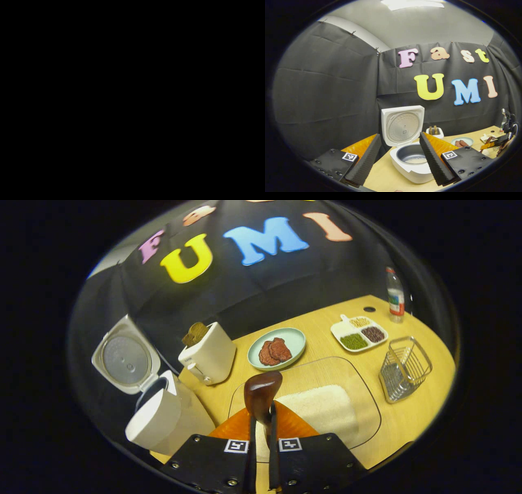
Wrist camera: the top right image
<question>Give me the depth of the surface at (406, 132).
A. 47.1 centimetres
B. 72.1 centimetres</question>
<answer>A.</answer>
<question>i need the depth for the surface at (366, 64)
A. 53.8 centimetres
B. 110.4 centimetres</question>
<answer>B.</answer>
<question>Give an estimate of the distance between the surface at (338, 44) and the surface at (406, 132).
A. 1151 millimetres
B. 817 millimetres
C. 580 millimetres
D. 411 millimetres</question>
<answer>A.</answer>
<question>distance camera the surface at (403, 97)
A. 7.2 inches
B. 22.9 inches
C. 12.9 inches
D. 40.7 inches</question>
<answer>D.</answer>
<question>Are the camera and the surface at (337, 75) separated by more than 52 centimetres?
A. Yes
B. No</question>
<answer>A.</answer>
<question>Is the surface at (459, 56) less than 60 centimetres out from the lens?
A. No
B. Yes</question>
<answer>A.</answer>
